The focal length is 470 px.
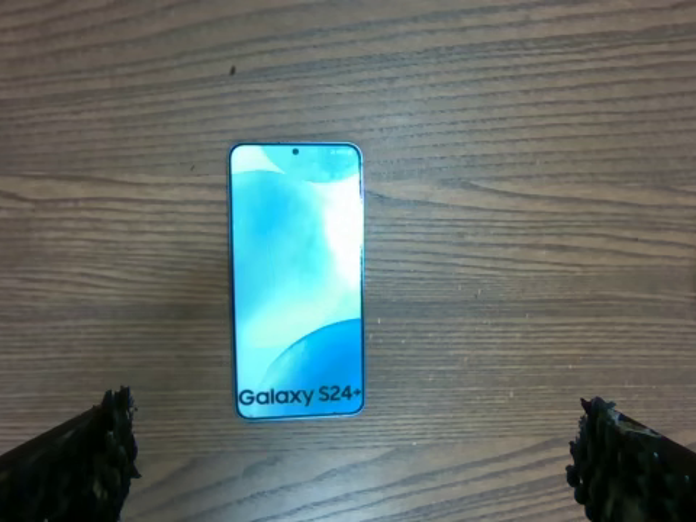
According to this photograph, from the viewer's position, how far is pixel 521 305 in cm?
29.3

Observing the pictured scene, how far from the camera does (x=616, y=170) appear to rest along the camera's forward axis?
29.5 cm

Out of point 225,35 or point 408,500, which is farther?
point 408,500

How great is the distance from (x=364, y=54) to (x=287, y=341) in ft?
0.568

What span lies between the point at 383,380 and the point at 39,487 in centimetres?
22.9

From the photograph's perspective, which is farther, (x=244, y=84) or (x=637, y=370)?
(x=637, y=370)

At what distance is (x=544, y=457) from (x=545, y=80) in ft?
0.786

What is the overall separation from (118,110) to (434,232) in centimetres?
19.3

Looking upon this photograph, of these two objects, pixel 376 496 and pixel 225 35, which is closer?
pixel 225 35

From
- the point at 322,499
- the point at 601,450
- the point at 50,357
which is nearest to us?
the point at 601,450

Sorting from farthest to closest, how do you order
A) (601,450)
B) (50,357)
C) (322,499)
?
(322,499) → (50,357) → (601,450)

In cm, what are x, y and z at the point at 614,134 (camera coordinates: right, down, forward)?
(17.0, -8.1, 29.4)

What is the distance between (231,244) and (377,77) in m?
0.129

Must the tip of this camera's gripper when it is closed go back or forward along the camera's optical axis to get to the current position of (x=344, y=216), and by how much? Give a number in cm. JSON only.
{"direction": "forward", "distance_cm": 17.6}

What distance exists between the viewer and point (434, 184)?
0.284 meters

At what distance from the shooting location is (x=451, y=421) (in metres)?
0.292

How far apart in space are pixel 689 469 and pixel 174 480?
0.277 m

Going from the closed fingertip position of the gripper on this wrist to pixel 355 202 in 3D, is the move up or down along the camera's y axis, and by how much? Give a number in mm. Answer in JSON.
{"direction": "up", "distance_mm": 68}

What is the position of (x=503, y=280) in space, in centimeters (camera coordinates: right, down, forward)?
(9.7, 1.2, 29.1)

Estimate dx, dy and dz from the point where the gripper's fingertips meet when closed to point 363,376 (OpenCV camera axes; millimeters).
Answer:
(7, 34, 182)

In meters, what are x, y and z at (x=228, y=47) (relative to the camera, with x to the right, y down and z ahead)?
(-0.068, -0.121, 0.268)

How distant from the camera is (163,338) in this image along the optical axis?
10.71 inches

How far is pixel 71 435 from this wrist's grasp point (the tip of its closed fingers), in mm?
50

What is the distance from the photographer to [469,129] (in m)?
0.284

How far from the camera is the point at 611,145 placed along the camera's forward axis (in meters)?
0.294

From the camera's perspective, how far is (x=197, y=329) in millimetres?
274

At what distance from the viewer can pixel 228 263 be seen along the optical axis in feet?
0.897
